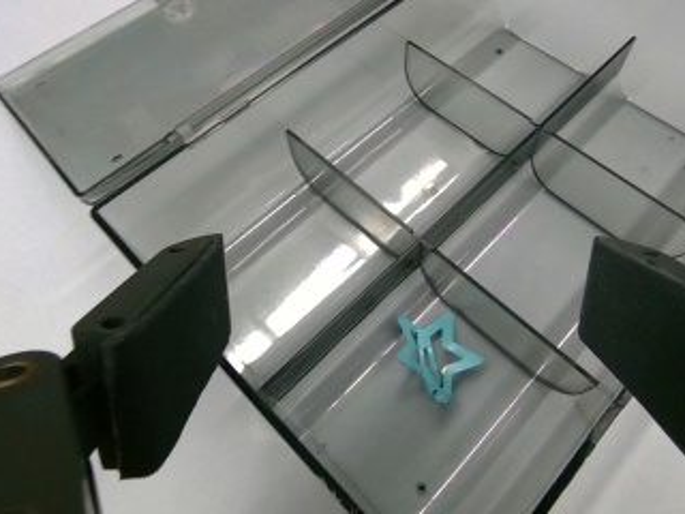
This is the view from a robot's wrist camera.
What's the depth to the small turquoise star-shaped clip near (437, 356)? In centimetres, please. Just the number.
14.3
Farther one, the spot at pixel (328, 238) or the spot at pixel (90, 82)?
spot at pixel (90, 82)
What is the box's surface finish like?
Smooth, glossy and see-through
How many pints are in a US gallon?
There are 8 pints in a US gallon.
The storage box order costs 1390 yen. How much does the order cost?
The order costs 1390 yen.
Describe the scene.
An open, see-through grey plastic box with dividers sits on a pale surface. One of its compartments holds a small turquoise star clip, and two dark gripper fingers reach in from the sides.
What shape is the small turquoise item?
It is shaped like a star.
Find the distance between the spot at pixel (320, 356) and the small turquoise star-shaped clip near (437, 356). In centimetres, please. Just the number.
3.6
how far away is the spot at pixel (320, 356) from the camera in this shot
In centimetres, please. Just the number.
14.2
